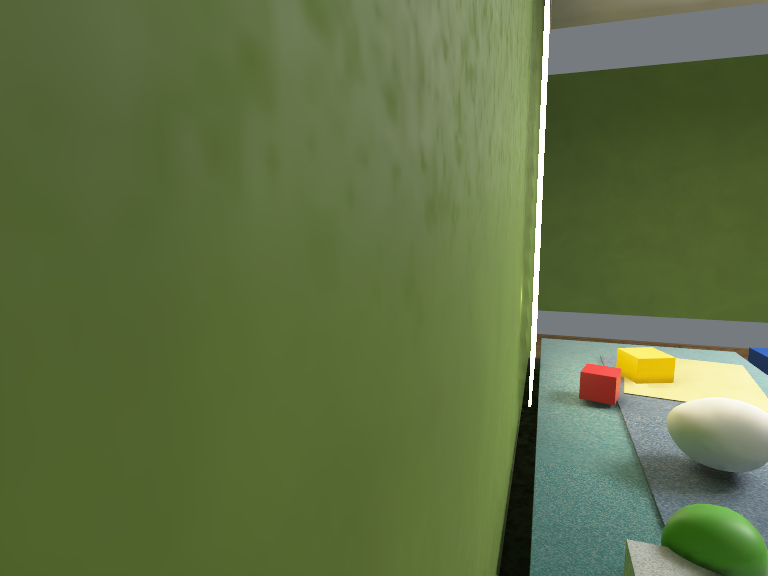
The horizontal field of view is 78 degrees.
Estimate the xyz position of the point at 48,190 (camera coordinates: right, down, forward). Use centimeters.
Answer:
(-6.0, -1.7, 8.5)

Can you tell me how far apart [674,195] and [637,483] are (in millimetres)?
5339

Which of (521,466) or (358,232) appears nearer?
(358,232)

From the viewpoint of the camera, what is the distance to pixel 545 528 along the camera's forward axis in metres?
1.221

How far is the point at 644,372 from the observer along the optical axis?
7.251 ft

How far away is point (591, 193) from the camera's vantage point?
5981 mm

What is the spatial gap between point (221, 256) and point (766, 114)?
6999 mm

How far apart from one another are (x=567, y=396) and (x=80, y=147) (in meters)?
2.262

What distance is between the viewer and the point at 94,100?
0.305 ft

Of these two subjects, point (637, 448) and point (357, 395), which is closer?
point (357, 395)

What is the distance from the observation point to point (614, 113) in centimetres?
577.5

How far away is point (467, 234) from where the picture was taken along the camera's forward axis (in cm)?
53.8

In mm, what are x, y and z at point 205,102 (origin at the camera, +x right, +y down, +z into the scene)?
(-46, -48, 123)

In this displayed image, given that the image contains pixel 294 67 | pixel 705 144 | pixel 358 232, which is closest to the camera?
pixel 294 67

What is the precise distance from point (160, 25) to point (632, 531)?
1.461 meters

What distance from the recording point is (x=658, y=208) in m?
5.767

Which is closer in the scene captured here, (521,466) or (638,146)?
(521,466)

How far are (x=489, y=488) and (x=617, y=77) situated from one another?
6.180 metres

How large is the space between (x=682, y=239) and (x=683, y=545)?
5.754m

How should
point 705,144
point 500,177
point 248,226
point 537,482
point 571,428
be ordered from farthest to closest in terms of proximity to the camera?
point 705,144
point 571,428
point 537,482
point 500,177
point 248,226

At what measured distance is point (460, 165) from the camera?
0.477 metres

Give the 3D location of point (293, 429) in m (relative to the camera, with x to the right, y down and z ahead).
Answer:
(-0.033, 0.052, 0.174)

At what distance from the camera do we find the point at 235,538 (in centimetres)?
14.3
